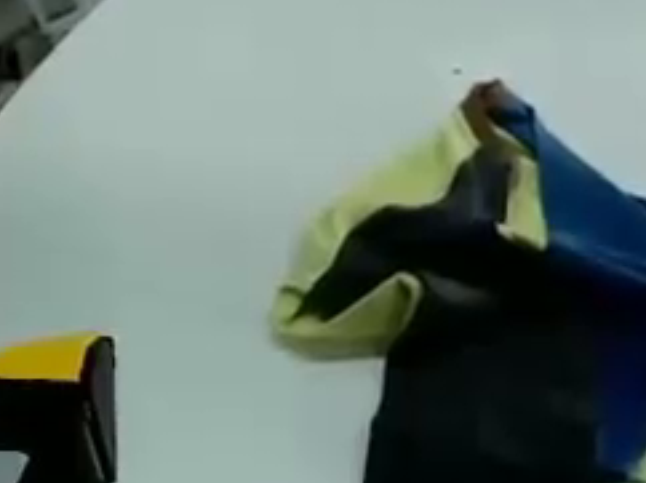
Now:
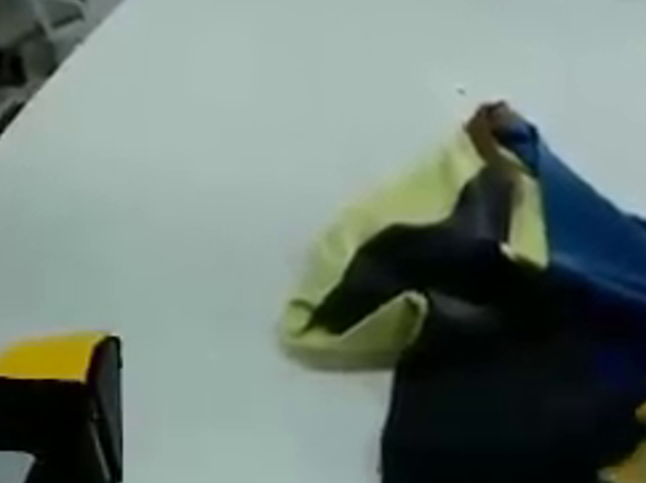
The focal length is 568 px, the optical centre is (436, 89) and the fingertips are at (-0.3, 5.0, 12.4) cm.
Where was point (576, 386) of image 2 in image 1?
[576, 371]
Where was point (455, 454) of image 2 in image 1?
[445, 444]
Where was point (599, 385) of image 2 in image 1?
[600, 370]
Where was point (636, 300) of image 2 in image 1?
[639, 281]
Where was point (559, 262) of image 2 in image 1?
[558, 243]
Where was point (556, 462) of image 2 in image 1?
[552, 451]
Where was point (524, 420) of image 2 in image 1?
[521, 408]
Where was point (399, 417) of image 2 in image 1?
[389, 406]
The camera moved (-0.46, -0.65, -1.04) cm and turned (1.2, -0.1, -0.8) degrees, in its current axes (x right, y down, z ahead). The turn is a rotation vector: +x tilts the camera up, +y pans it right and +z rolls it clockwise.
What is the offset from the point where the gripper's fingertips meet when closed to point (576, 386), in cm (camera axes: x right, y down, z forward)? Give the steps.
Same point in image 1: (576, 371)
Lens distortion: too large to triangulate
Depth by eye ≈ 25.7 cm
Right of the camera ≈ 7.2 cm
Down from the camera ≈ 15.3 cm
From the fingertips = (right, down, depth) − fingertips = (7.2, 15.3, 25.7) − (-0.3, 5.0, 12.4) = (7.5, 10.3, 13.3) cm
Would the fingertips close on that exact spot? no
